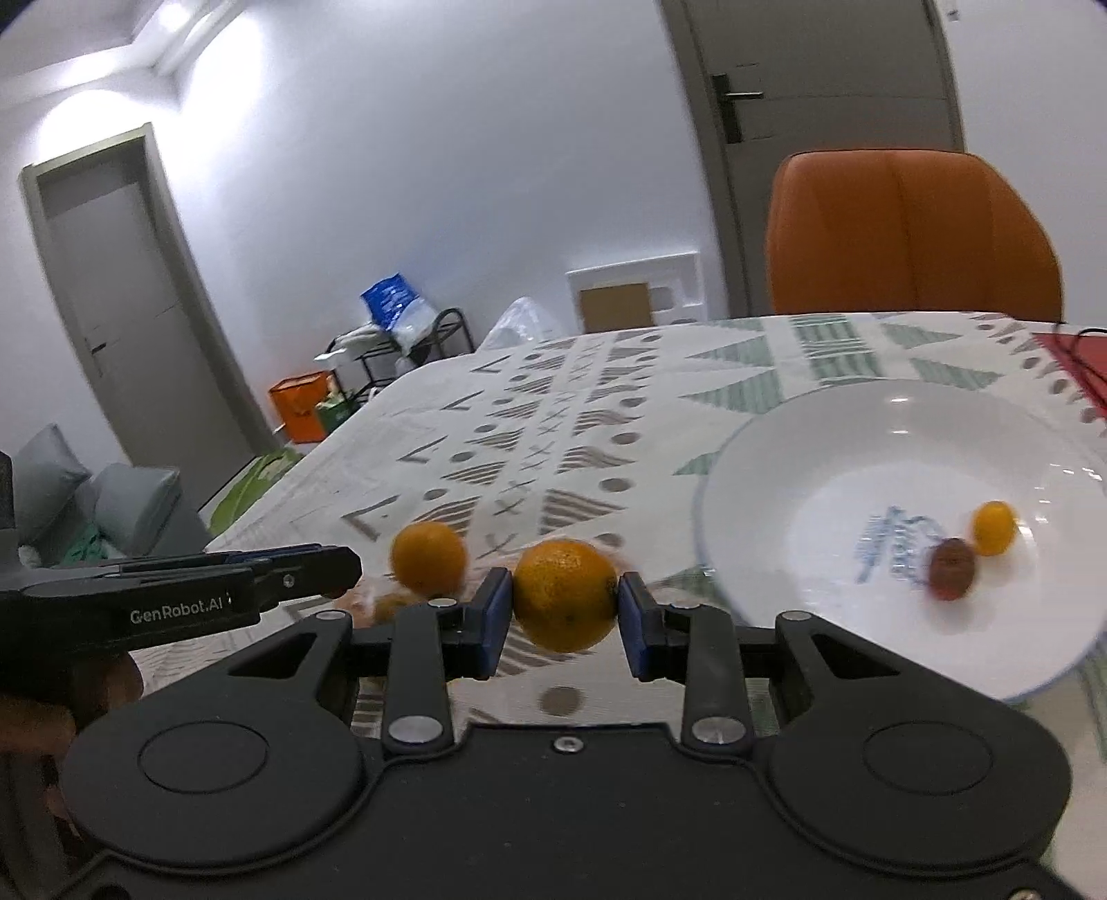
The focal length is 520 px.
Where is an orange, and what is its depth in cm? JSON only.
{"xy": [562, 579], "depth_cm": 12.4}
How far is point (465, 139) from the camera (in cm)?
153.9
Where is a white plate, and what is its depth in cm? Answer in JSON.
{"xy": [793, 491], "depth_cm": 24.5}
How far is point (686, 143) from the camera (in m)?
1.361
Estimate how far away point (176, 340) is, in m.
2.020
